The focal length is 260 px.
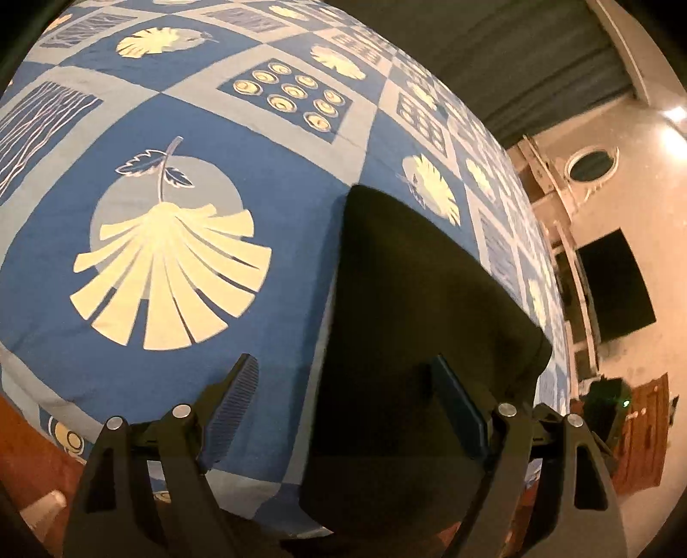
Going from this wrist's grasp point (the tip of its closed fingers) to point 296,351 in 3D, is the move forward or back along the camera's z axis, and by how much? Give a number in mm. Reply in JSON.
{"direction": "forward", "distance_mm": 21}

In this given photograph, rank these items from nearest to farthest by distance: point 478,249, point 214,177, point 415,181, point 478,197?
point 214,177, point 415,181, point 478,249, point 478,197

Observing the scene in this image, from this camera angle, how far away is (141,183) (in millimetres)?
123

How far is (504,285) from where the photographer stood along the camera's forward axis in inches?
15.33

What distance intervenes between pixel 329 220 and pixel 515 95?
3.124m

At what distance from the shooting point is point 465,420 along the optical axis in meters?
0.077

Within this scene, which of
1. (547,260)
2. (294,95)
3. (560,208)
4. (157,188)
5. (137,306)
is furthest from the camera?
(560,208)

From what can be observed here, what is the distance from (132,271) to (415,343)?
0.166m

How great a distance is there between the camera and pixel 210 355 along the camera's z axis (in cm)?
12.2

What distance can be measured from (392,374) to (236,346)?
0.087 m

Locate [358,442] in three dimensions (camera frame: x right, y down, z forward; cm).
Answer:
(0.8, 8.5, 12.6)

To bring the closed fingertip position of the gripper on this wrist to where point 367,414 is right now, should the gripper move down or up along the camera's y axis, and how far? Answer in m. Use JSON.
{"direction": "down", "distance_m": 0.034}

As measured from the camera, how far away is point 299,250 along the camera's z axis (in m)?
0.178

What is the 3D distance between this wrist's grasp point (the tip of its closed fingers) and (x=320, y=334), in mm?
38

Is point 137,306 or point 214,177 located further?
point 214,177

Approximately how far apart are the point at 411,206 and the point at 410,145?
156mm

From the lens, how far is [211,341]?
125 millimetres

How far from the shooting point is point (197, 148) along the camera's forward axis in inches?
6.11

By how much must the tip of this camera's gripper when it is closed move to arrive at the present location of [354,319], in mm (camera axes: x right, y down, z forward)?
(6, -15, 31)

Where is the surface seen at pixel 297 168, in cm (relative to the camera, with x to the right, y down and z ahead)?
(-3.9, -10.1, 20.5)

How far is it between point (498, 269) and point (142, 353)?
0.471 m

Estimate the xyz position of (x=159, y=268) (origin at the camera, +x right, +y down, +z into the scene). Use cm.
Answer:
(-10.2, -1.0, 11.9)

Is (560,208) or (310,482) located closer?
(310,482)

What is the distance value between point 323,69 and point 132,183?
363 mm

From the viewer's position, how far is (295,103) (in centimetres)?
24.0

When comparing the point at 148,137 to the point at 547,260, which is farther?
the point at 547,260

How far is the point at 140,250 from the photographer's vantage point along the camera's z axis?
11.5 cm
